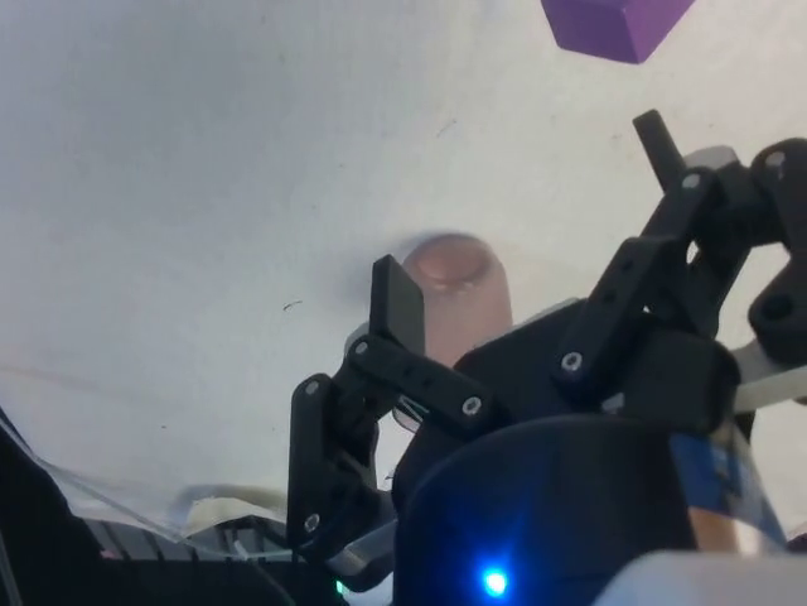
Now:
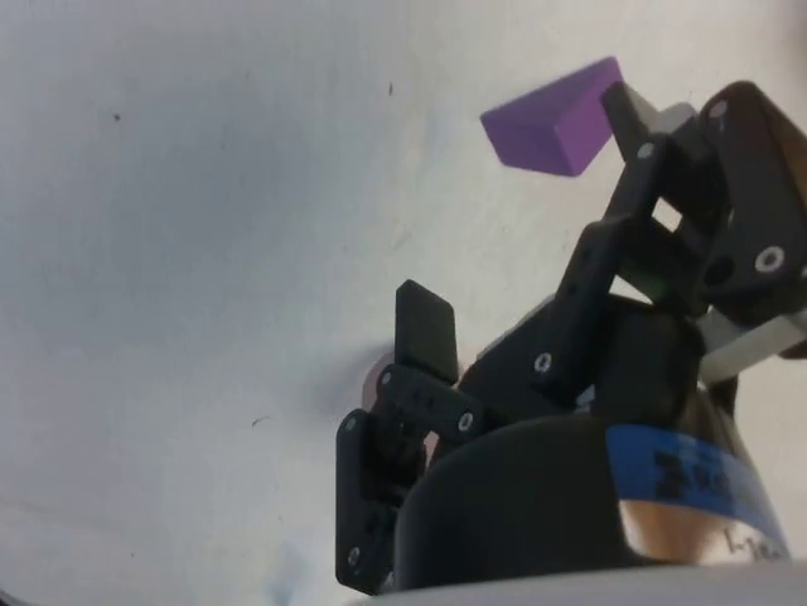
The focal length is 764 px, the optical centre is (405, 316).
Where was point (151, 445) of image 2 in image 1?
[183, 326]
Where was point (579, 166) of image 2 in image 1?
[644, 52]
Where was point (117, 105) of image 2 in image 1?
out of view
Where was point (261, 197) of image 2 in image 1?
[300, 77]
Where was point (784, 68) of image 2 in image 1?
out of view
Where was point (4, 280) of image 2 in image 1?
[33, 158]
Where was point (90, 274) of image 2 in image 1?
[121, 154]
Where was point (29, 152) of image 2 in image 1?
[57, 22]
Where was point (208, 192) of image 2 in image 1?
[244, 70]
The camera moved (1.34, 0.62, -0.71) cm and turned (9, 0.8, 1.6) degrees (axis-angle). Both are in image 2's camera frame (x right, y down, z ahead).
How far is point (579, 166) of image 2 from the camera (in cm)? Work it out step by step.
In image 1: (644, 52)
Lens distortion: small
Without the rotation = (644, 52) rotated by (-9, -0.8, -1.6) degrees = (617, 175)
Shift in x = 617 - 579 = 38 px
Pixels from centre = 617 - 405 = 212 px
Depth = (focal length · move right - pixels from centre · move ahead) / shift = (764 · 1.34 - 212 · (-0.71)) / 38 = (1023.76 - (-150.52)) / 38 = 1174.28 / 38 = 30.9 cm
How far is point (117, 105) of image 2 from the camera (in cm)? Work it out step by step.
In image 1: out of view, so can't triangulate
Depth ≈ 31.7 cm
